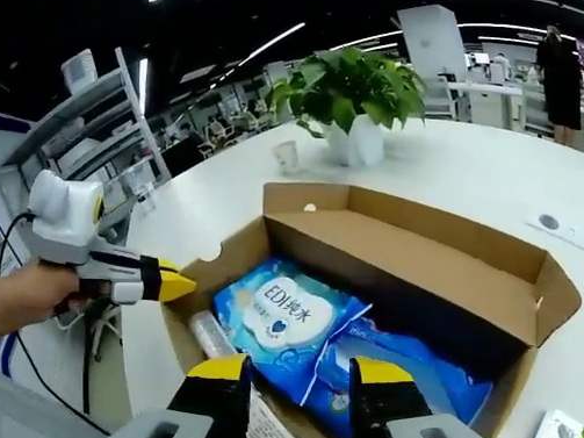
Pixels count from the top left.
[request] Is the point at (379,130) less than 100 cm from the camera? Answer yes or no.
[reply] yes
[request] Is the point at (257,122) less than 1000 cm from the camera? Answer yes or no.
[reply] yes
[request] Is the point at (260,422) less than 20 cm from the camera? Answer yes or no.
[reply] yes
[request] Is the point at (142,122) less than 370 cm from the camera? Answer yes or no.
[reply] yes
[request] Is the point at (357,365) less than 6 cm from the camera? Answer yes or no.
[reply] no
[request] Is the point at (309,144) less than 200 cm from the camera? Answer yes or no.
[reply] yes
